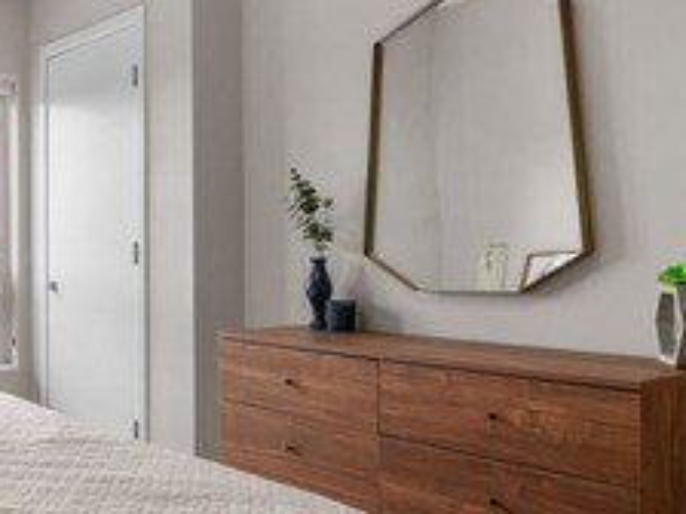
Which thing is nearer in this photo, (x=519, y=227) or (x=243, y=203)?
(x=519, y=227)

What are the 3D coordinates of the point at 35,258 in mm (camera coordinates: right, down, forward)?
(-1598, 11, 4392)

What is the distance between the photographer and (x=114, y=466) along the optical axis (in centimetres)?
181

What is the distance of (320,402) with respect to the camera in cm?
277

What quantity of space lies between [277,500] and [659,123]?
1519 millimetres

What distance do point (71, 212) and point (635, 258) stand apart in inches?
101

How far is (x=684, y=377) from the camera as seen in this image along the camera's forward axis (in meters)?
2.28

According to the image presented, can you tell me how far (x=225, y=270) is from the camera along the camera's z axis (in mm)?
3652

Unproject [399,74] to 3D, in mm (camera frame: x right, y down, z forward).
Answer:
(162, -622, 3133)

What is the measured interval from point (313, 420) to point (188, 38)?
5.43 feet

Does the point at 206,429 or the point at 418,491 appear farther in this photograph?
the point at 206,429

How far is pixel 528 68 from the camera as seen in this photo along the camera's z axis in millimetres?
2787

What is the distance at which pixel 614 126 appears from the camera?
105 inches

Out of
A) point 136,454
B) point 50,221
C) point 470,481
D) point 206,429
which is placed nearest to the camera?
point 136,454

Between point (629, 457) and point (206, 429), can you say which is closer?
point (629, 457)

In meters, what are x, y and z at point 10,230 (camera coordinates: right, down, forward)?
(-1.76, -0.14, 4.45)

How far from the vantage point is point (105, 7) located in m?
3.92

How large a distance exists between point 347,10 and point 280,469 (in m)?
1.64

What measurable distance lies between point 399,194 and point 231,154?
0.85 m

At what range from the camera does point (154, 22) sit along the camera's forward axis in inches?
145

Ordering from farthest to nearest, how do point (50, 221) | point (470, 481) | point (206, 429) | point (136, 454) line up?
1. point (50, 221)
2. point (206, 429)
3. point (470, 481)
4. point (136, 454)

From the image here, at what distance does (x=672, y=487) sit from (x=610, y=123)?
0.98m

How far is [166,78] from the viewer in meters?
3.63
